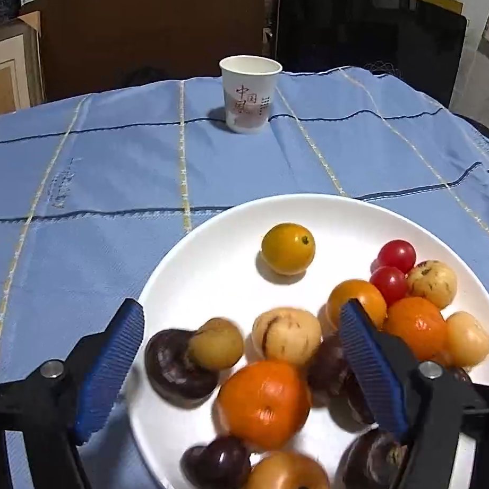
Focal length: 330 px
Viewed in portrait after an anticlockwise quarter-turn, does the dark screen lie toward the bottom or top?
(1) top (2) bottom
1
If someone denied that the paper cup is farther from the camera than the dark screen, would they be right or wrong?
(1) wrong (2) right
2
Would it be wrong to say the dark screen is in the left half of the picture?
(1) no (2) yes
2
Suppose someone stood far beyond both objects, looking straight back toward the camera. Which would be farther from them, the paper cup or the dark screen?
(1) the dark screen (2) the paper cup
2
